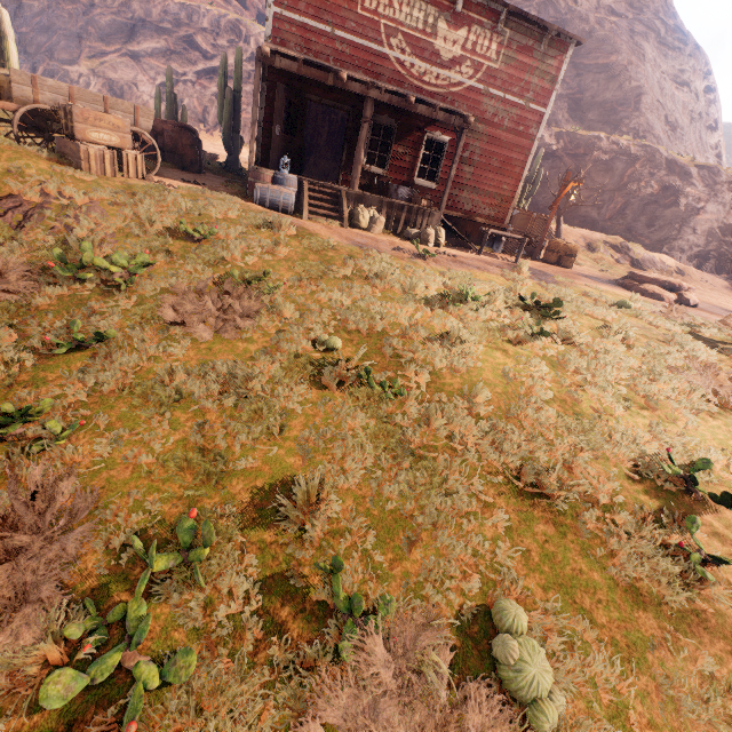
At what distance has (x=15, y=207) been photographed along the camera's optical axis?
20.2ft

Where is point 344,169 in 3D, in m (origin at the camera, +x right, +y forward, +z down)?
(-0.74, 12.85, -6.89)

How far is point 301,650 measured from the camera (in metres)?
2.58

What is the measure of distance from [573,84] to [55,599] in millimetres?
48245

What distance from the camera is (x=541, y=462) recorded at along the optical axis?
173 inches

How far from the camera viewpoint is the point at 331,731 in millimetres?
2271

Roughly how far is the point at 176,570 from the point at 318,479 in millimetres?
1270

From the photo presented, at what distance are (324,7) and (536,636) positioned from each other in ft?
49.3

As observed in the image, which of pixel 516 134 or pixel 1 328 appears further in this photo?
pixel 516 134

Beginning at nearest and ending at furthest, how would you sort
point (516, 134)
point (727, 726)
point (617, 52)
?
point (727, 726) < point (516, 134) < point (617, 52)

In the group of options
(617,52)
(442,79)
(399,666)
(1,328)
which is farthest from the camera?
(617,52)

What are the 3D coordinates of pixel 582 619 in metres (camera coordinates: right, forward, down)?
(1.84, 3.11, 2.15)

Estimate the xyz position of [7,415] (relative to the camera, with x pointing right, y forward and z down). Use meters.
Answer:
(-3.64, 3.72, 0.51)

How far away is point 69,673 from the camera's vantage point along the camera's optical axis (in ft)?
6.83

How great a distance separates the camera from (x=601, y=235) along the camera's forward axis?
21.8 m

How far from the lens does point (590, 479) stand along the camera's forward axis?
433 centimetres

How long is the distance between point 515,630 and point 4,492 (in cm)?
424

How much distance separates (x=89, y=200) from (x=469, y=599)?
8686 millimetres

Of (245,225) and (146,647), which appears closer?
(146,647)

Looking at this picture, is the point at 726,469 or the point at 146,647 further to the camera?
the point at 726,469

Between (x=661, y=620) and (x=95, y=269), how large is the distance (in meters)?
8.24

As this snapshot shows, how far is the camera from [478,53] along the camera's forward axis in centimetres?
1212

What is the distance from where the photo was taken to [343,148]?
41.0ft
